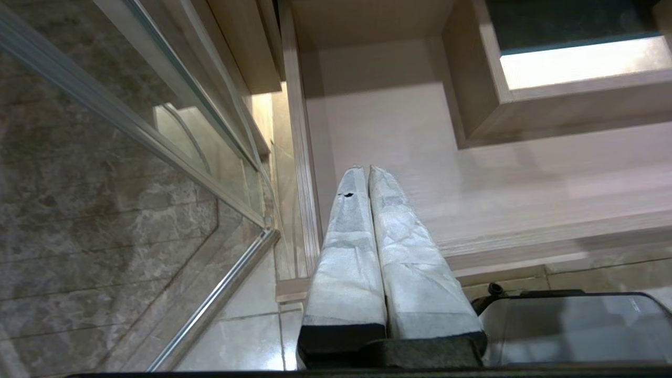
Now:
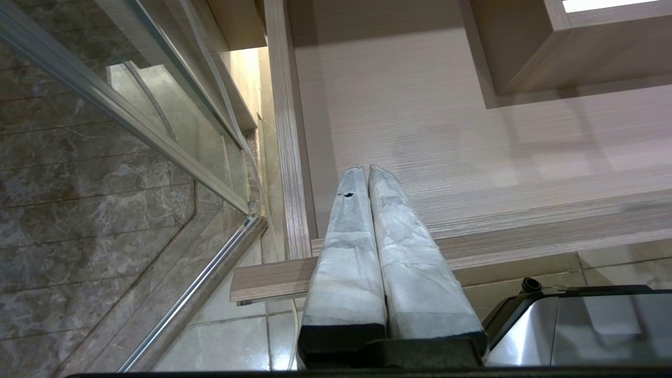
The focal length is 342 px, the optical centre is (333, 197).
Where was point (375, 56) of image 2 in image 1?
[371, 105]
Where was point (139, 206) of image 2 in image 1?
[170, 219]
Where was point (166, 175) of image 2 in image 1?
[193, 193]
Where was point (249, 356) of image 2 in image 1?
[264, 347]
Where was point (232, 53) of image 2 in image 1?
[252, 97]
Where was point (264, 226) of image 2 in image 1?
[277, 237]
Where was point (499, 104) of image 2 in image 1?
[468, 146]
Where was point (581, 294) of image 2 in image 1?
[529, 297]
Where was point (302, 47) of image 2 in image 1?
[311, 98]
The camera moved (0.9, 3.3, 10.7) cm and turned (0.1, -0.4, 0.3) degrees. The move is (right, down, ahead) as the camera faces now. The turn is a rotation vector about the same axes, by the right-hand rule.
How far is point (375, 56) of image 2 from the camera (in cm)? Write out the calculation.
Same point in image 1: (371, 105)
Lens distortion: small
Without the rotation = (371, 105) rotated by (-0.1, 0.4, -0.3) degrees = (373, 105)
Disparity in y = 105 − 56 = 49 px
Pixels from centre = 105 − 197 = -92 px
Depth = (focal length × move down − pixels from centre × move ahead) / disparity = (342 × 3.3 − (-92) × 10.7) / 49 = (1128.6 − (-984.4)) / 49 = 2113 / 49 = 43.1 cm
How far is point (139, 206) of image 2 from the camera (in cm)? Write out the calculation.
Same point in image 1: (170, 219)
Lens distortion: small
Without the rotation = (170, 219) rotated by (-0.1, 0.4, -0.3) degrees = (173, 220)
Disparity in x = 173 − 139 = 34 px
Pixels from centre = 173 − 333 = -160 px
Depth = (focal length × move right − pixels from centre × move ahead) / disparity = (342 × 0.9 − (-160) × 10.7) / 34 = (307.8 − (-1712)) / 34 = 2019.8 / 34 = 59.4 cm
